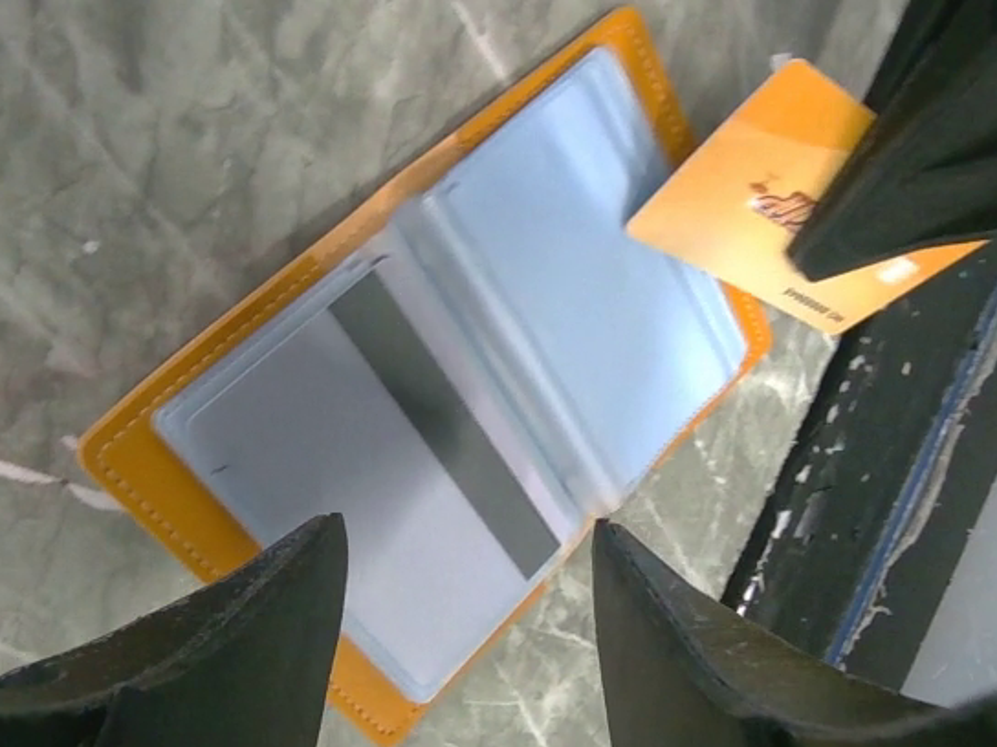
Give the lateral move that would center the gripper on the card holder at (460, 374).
0.003 m left.
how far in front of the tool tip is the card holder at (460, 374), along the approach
0.043 m.
